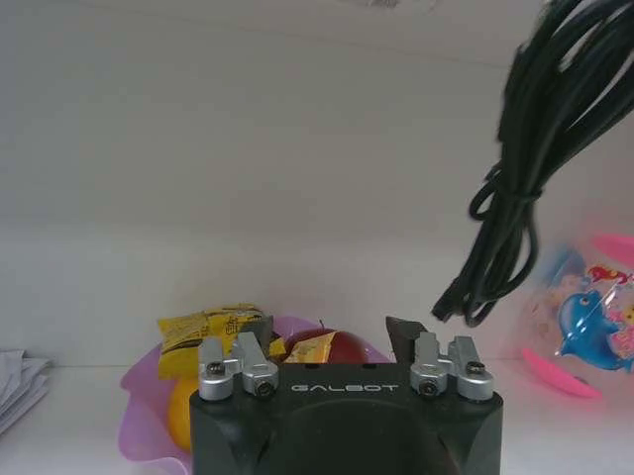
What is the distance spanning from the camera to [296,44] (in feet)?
1.275

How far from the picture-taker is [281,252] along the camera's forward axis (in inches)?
17.87

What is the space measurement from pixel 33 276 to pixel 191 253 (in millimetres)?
164

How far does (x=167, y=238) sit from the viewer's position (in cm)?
42.3

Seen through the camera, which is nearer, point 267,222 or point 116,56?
point 116,56

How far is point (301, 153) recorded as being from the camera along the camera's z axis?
0.421 meters

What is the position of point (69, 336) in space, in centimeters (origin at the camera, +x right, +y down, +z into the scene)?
(-27.1, 10.8, 43.0)

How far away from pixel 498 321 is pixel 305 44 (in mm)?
423

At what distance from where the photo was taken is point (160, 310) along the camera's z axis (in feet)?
1.458

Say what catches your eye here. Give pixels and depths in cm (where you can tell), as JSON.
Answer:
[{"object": "black cable", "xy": [515, 168]}, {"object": "pink dolphin toy", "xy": [585, 327], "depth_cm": 46.3}]

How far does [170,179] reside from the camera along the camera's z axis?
1.326 ft

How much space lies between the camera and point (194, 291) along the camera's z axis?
0.446 m

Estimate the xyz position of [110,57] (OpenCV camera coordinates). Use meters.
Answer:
(-0.190, -0.173, 0.361)

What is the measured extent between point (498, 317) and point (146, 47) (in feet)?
1.718

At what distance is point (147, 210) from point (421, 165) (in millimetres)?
310

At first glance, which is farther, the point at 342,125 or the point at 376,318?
the point at 376,318

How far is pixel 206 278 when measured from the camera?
44.4 cm

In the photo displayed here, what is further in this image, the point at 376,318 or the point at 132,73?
the point at 376,318
